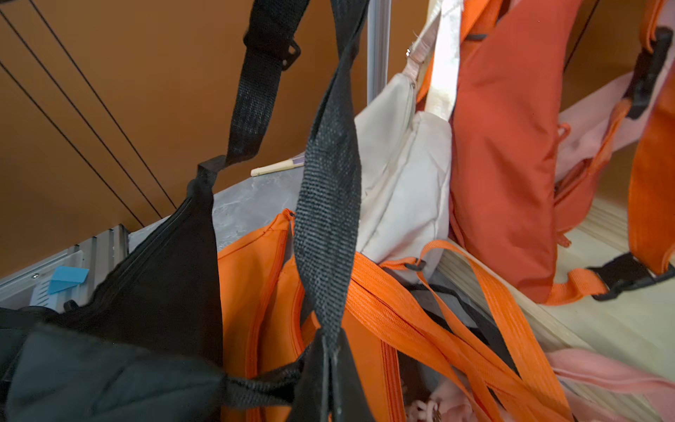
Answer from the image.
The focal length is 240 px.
### I want to know how far point (477, 96) is from the camera. I need it in millimeters. Just the number.
252

### Do you think point (558, 139) or point (525, 273) is closer to the camera?
point (558, 139)

### how far is it point (530, 157) to point (558, 139)
I need it in millimeters. Just the number.
26

